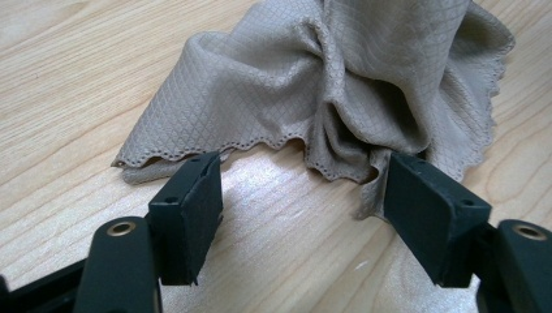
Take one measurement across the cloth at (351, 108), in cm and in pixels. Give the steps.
Actual size: about 14.2 cm
Edge pixels: (146, 108), (490, 108)
Size in the image = 490 - 146 = 344 px
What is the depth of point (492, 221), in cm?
10.4
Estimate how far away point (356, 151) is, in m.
0.099
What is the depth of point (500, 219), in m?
0.105
